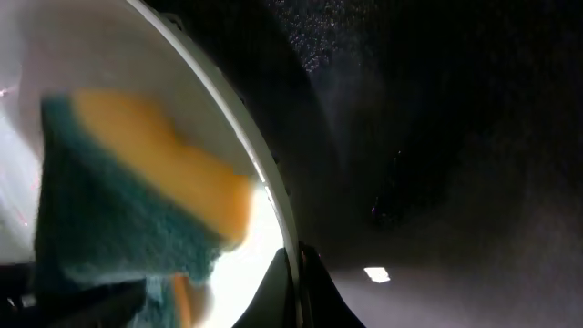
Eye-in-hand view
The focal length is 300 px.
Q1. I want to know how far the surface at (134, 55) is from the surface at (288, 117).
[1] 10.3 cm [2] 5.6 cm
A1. [2]

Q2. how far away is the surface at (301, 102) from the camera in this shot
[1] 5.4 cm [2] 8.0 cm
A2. [2]

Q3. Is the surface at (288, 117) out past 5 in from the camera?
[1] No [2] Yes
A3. [1]

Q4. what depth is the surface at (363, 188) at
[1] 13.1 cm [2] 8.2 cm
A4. [2]

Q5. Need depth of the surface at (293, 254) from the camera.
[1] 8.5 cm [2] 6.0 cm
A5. [1]

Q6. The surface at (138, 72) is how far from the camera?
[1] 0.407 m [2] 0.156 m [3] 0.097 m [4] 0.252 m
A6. [3]

